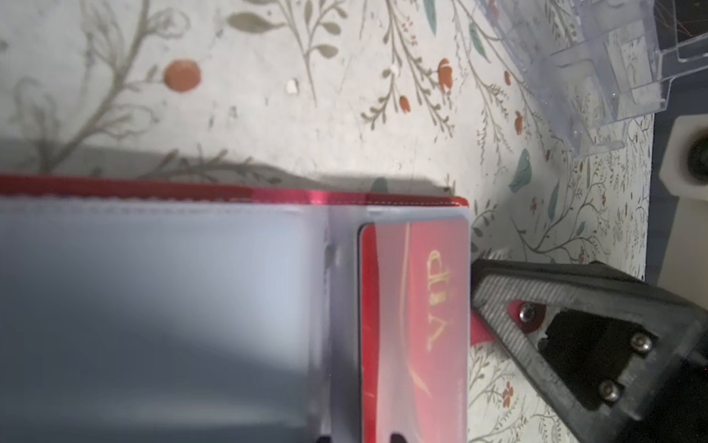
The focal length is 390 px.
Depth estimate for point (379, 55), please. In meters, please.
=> 0.122
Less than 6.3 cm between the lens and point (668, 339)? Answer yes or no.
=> No.
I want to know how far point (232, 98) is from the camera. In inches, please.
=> 3.4
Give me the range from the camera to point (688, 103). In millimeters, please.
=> 660
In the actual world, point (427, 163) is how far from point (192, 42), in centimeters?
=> 8.9
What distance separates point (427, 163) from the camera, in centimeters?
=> 14.5
